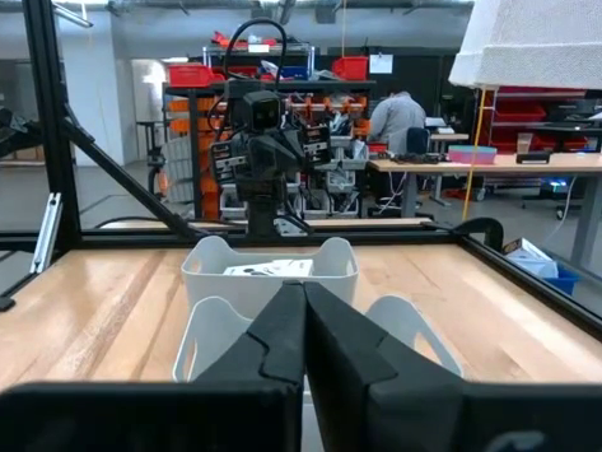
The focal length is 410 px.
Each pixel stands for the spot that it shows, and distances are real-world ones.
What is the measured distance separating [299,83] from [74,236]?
1.74 m

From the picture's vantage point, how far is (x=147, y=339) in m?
0.44

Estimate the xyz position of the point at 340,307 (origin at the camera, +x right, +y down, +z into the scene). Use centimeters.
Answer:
(0.8, 1.7, 8.7)

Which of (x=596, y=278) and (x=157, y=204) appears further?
(x=596, y=278)

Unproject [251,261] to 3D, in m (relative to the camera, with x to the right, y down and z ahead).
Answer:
(-0.067, 0.048, 0.545)

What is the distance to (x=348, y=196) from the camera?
2369 millimetres

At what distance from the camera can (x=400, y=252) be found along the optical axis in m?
0.74

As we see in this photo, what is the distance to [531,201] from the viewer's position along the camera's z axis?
4.19m

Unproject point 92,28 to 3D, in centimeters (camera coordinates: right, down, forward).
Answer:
(-243.6, -230.5, 456.0)

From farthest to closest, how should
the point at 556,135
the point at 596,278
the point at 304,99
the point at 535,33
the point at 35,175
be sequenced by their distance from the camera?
the point at 35,175
the point at 556,135
the point at 596,278
the point at 304,99
the point at 535,33

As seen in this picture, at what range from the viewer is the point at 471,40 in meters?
0.23

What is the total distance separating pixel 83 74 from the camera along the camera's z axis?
4632 mm

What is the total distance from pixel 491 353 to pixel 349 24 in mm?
4758

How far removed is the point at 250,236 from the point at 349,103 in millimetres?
1650

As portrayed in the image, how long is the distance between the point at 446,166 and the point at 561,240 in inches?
57.57

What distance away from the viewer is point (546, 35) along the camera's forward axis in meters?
0.17

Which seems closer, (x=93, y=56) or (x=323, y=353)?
(x=323, y=353)

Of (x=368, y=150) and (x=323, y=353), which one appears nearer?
(x=323, y=353)

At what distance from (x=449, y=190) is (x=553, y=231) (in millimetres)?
859

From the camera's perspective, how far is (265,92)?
0.58 metres

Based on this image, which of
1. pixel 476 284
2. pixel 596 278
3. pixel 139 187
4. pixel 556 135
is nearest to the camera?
pixel 476 284

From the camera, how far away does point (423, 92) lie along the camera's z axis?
443.2cm

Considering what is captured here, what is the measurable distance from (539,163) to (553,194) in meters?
1.65
